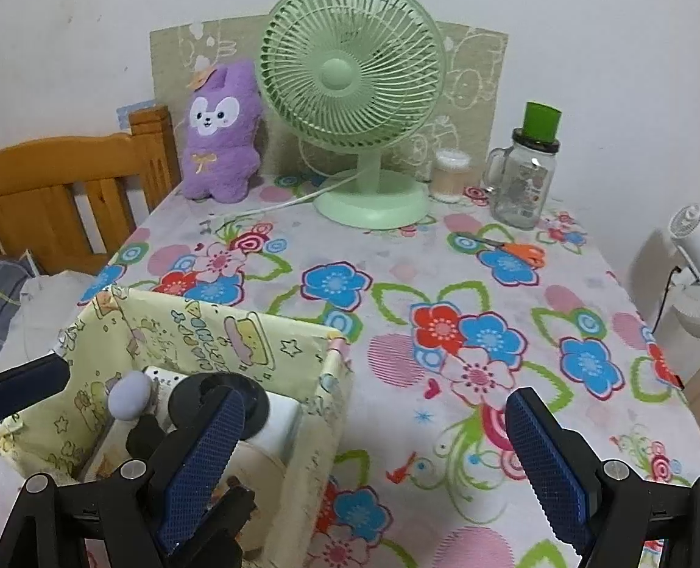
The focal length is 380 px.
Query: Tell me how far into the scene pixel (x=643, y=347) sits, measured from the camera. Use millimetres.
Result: 334 mm
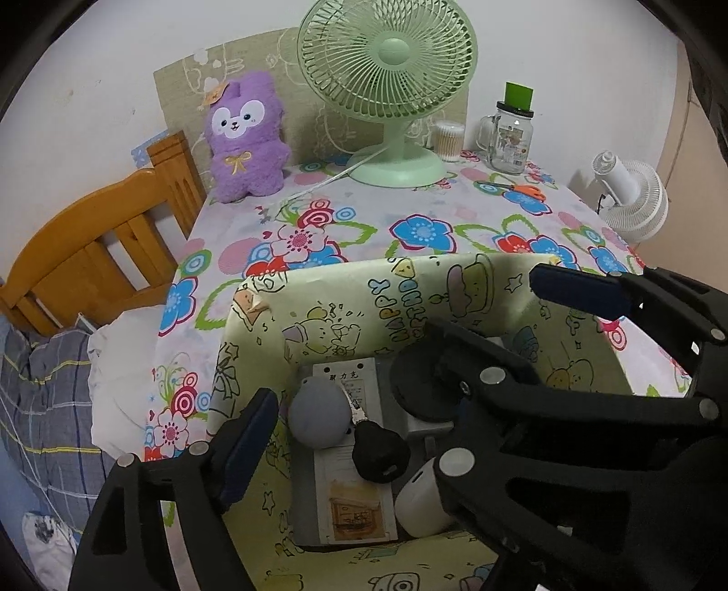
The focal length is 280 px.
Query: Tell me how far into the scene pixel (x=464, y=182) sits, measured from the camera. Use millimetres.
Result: 406 mm
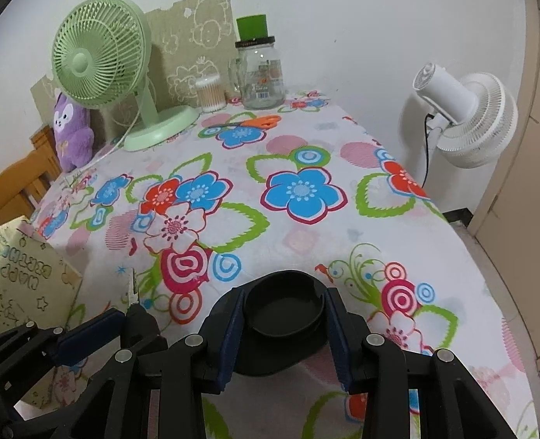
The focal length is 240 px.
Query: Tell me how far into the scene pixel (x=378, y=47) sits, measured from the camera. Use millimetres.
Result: 447 mm
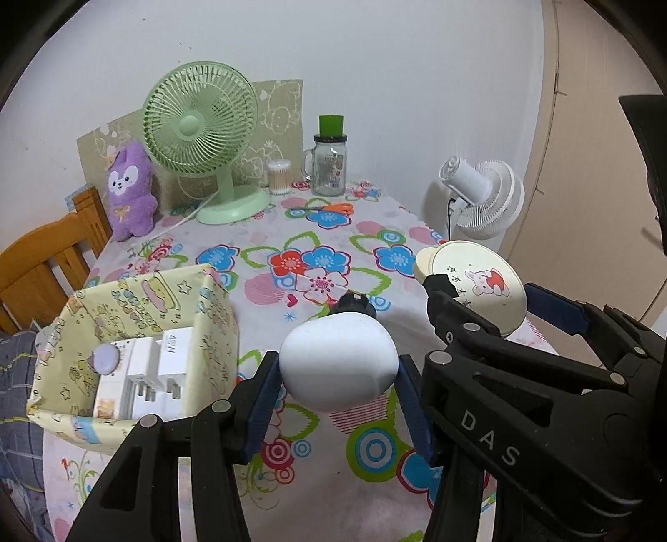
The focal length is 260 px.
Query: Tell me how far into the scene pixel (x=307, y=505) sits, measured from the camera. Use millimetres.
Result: 149 mm
